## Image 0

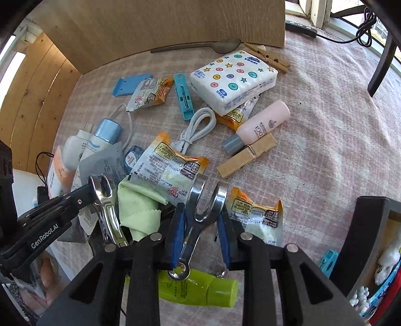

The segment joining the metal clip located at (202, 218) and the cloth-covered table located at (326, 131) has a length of 147 mm.
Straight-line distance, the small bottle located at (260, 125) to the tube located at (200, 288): 145 mm.
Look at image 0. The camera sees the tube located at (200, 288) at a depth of 96 mm.
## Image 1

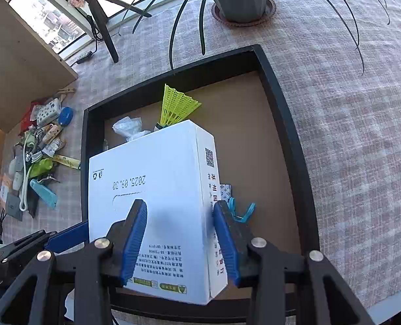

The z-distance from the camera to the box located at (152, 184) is 136 mm.
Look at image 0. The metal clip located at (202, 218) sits 103 mm from the camera.
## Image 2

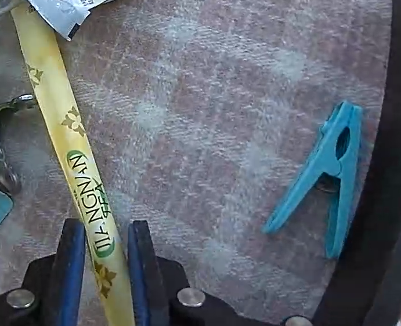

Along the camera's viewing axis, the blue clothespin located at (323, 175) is 132 mm out.
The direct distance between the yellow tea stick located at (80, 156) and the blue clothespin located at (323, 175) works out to 92 mm.
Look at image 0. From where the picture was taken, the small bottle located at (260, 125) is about 121 mm away.
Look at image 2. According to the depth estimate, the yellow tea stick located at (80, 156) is 129 mm from the camera.
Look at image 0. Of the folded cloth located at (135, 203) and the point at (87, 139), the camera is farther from the point at (87, 139).
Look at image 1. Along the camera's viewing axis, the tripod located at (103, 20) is 316 mm out.
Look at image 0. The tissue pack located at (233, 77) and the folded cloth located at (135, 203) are 142 mm apart.
